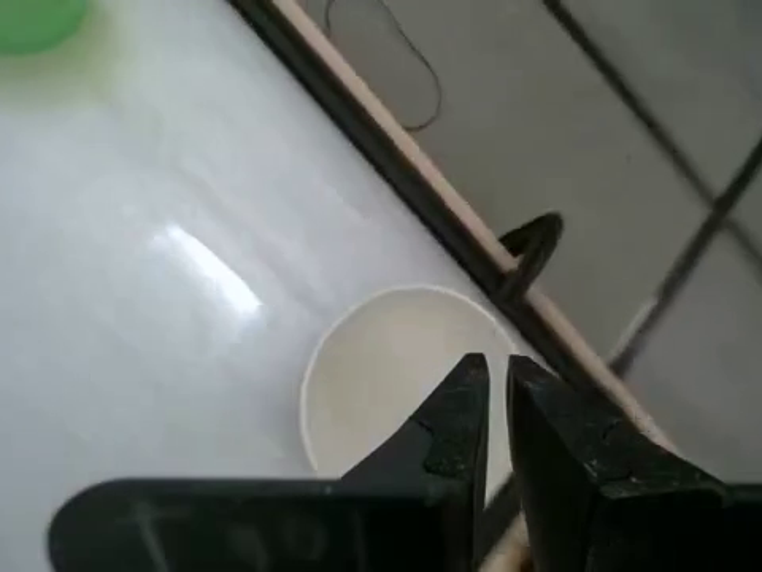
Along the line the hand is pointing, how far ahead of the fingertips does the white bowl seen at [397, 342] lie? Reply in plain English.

Approx. 27.4 centimeters.

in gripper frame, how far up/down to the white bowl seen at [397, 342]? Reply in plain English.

Shift 12.9 centimeters down.

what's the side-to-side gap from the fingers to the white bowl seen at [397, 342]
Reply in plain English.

Should be 5.2 centimeters left.

